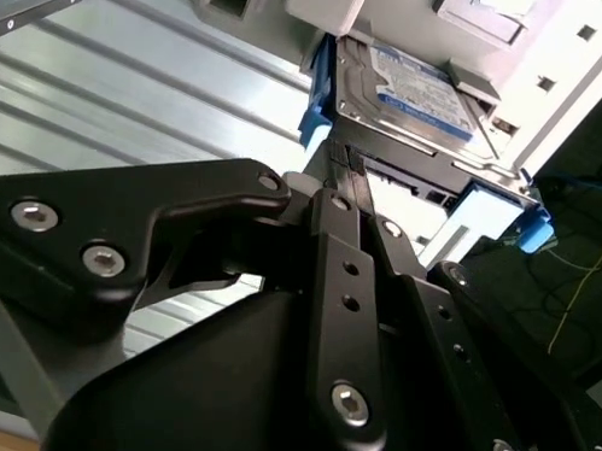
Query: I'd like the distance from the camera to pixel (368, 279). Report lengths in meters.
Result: roughly 0.097 m
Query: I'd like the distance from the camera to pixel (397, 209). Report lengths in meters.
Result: roughly 0.400 m
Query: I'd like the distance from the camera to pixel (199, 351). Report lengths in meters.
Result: roughly 0.072 m
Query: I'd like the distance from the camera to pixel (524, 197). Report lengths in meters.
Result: roughly 0.207 m
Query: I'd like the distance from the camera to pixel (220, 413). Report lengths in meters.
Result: roughly 0.064 m
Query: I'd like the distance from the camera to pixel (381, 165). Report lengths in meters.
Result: roughly 0.203 m
